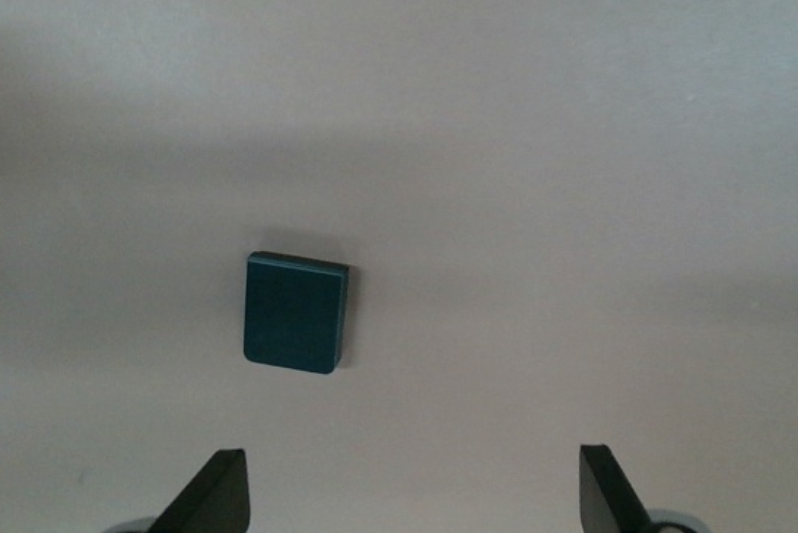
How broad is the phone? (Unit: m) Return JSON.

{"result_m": 0.072}

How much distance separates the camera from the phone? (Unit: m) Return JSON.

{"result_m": 0.409}

